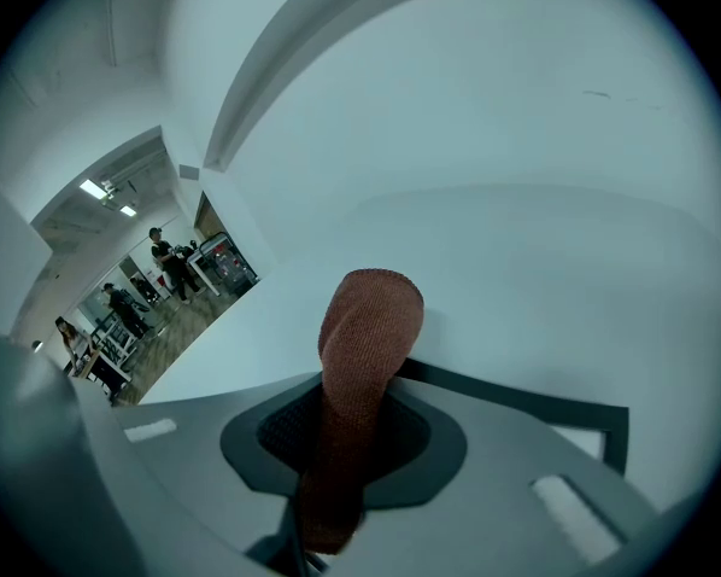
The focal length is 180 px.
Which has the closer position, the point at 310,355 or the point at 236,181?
the point at 310,355

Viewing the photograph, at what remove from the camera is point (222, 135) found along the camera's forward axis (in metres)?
0.766

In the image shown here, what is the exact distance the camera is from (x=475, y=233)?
0.228 m

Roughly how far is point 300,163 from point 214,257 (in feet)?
6.046

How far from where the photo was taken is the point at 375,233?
32.7 centimetres

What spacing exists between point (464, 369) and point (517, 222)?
0.253 metres

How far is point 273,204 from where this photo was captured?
3.541 ft

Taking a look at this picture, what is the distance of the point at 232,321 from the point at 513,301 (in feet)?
1.187

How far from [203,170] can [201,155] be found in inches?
7.95

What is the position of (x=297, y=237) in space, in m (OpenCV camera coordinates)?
(-0.430, -0.349, 1.169)

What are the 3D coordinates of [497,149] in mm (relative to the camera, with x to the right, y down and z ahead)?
(340, -338, 318)

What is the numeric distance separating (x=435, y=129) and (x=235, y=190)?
5.374 ft

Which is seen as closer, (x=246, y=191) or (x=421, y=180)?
(x=421, y=180)

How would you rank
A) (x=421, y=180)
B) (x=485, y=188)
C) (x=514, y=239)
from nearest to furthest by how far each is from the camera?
1. (x=514, y=239)
2. (x=485, y=188)
3. (x=421, y=180)

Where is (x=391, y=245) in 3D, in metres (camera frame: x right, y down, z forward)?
(0.047, -0.066, 0.273)

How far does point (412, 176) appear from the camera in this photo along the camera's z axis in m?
0.502

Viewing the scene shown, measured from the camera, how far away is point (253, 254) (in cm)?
155.3

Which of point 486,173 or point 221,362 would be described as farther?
point 486,173

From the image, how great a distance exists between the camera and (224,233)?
2104mm

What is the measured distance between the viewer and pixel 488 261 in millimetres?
180

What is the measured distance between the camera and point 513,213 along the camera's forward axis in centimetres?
24.3

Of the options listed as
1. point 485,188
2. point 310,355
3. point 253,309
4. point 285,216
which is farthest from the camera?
point 285,216

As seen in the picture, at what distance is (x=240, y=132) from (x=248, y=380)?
4.395 ft
